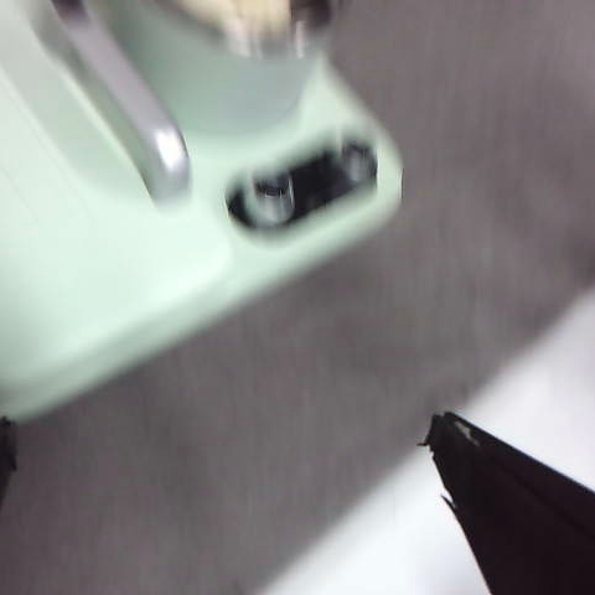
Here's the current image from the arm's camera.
To aim the arm at the appliance, jog it 10.4 cm left and 0.2 cm up.
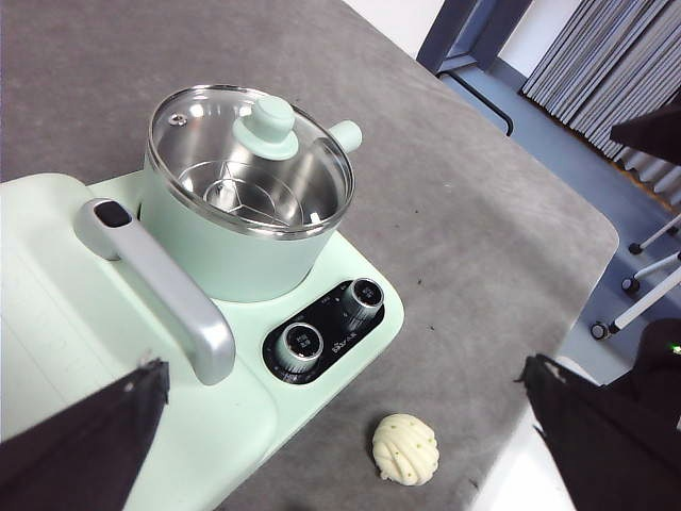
To aim the arm at the lid knob at 263,132, jog it 6.1 cm left and 3.3 cm up.
